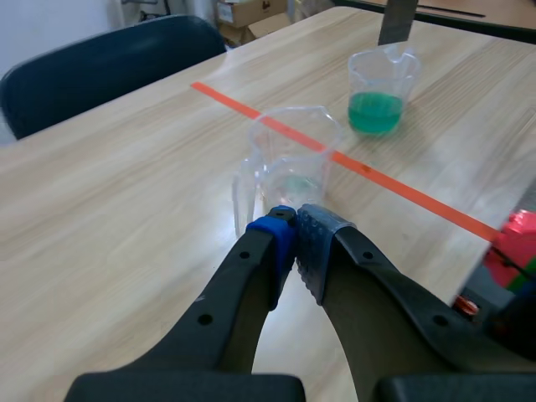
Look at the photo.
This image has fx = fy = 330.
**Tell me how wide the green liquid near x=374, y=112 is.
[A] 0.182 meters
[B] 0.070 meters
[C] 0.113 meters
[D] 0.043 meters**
[B]

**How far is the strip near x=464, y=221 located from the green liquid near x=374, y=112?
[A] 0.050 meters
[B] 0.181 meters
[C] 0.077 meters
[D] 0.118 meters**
[B]

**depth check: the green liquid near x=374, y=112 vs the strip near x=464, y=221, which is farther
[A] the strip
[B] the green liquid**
[B]

